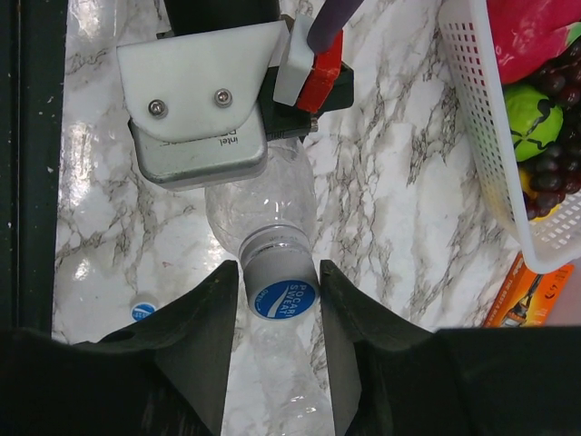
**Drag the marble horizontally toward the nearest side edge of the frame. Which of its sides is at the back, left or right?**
left

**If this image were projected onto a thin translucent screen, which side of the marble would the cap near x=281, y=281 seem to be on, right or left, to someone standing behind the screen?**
right

